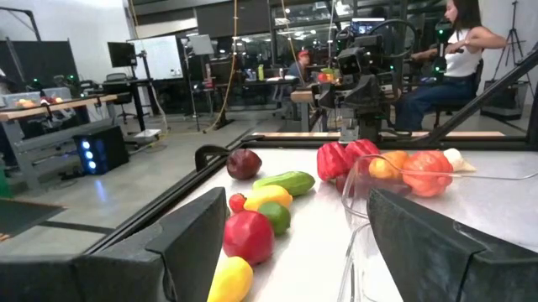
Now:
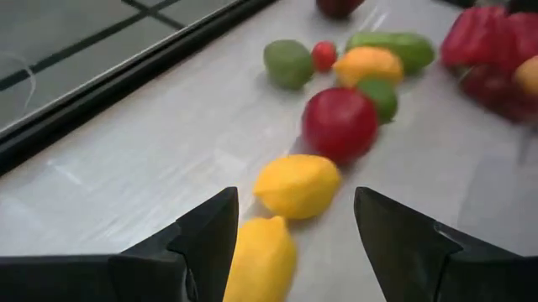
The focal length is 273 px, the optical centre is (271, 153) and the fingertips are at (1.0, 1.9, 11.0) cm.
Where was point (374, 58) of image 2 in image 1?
[265, 191]
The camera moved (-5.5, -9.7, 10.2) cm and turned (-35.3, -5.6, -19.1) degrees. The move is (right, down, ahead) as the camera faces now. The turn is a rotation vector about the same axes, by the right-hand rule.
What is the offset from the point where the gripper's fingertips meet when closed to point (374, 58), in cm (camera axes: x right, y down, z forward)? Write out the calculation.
Match in image 1: (265, 191)
Lens distortion: small
Corrected for the turn = (265, 191) rotated by (35.3, 5.6, 19.1) degrees = (310, 15)
Shift in x = 310 - 374 = -64 px
Pixels from centre = 310 - 271 = 39 px
Depth = (focal length · move right - pixels from centre · move ahead) / shift = (273 · (-5.5) - 39 · 10.2) / (-64) = (-1501.5 - 397.8) / (-64) = -1899.3 / (-64) = 29.7 cm
Right of the camera ≈ 11.3 cm
Down from the camera ≈ -10.5 cm
Offset = (right, down, depth) - fingertips = (11.3, -10.5, 29.7) - (1.0, 1.9, 11.0) = (10.3, -12.4, 18.7) cm
Is that point where the fingertips would close? no
